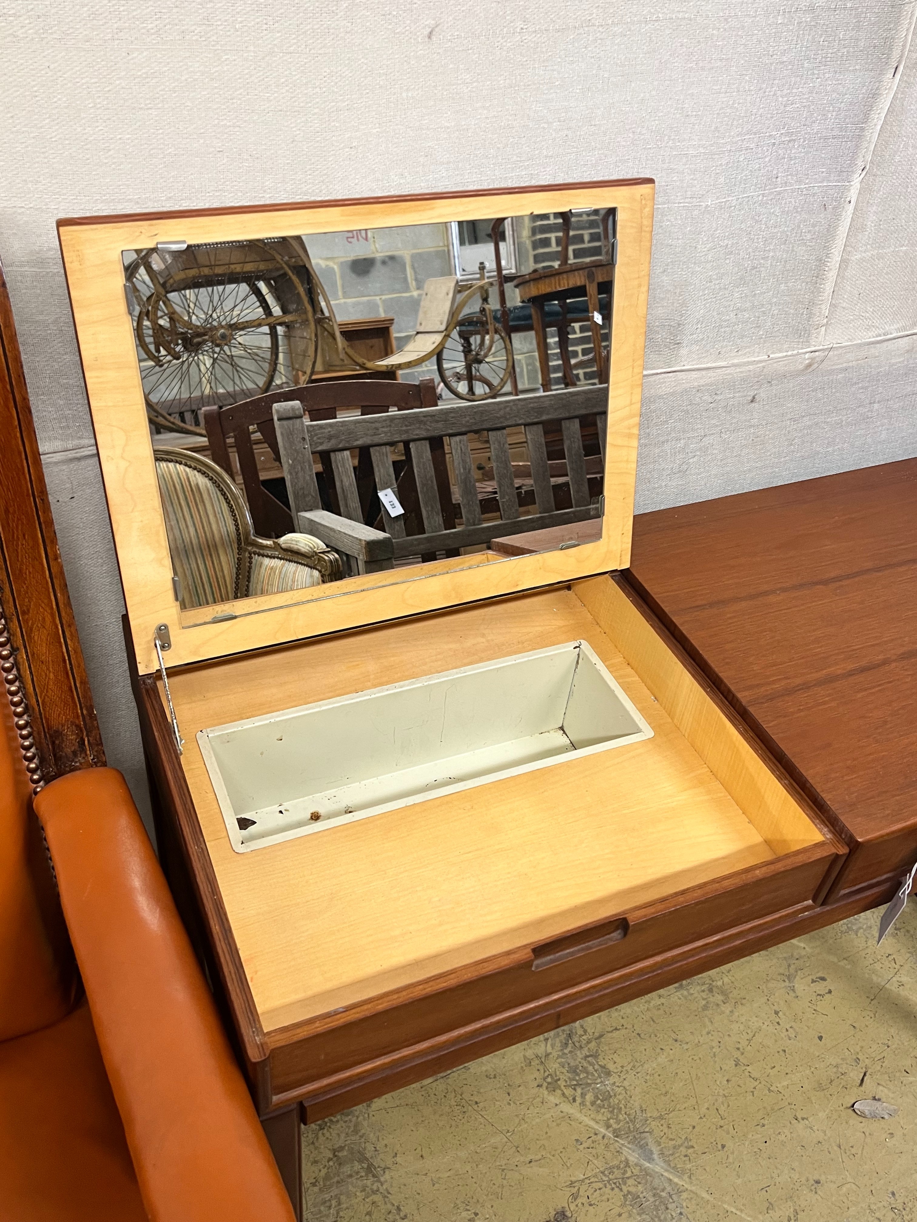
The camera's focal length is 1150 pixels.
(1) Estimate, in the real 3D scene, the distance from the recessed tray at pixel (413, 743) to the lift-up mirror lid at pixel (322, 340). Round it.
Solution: 42 cm
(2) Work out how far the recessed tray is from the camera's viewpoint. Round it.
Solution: 118 cm
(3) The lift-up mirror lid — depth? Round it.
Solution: 100 cm
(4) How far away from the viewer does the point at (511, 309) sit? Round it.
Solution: 105 cm
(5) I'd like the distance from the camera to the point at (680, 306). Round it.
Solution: 126 cm
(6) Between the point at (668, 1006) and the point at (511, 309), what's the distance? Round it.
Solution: 91 cm
